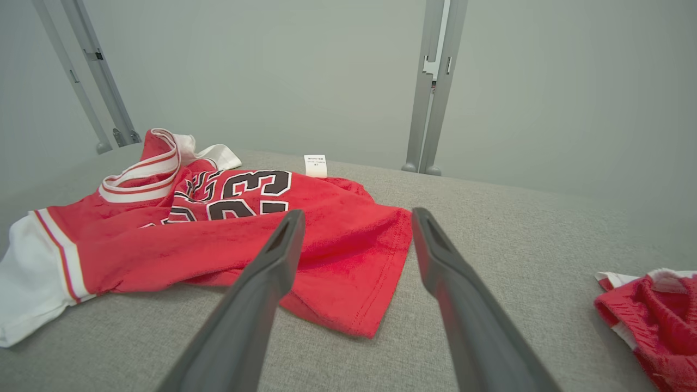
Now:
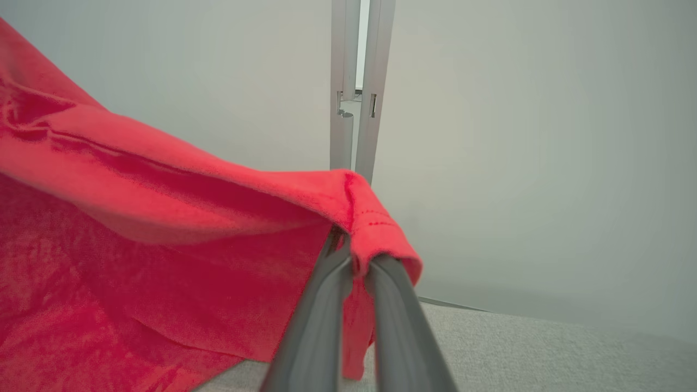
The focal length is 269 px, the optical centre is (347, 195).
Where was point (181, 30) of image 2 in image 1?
[321, 17]
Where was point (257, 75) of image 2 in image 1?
[369, 46]
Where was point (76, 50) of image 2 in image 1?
[245, 32]
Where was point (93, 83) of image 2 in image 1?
[252, 55]
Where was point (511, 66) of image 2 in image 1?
[551, 33]
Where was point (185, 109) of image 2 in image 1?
[314, 72]
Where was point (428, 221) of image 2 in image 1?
[485, 158]
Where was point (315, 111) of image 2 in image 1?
[406, 71]
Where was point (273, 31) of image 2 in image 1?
[383, 16]
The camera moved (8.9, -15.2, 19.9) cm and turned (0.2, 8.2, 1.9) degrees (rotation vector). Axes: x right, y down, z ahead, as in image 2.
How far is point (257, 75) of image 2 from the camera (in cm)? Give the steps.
In image 1: (369, 46)
Lens distortion: small
Corrected for the turn = (369, 46) rotated by (-0.2, -8.2, -1.9) degrees = (326, 47)
Parallax in x = 326 − 257 = 69 px
Pixels from centre = 326 − 347 = -21 px
Depth = (focal length × move right − pixels from centre × move ahead) / parallax = (269 × 8.9 − (-21) × 19.9) / 69 = (2394.1 − (-417.9)) / 69 = 2812 / 69 = 40.8 cm
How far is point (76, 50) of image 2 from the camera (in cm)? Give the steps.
In image 1: (245, 32)
Lens distortion: too large to triangulate
Estimated depth ≈ 41.6 cm
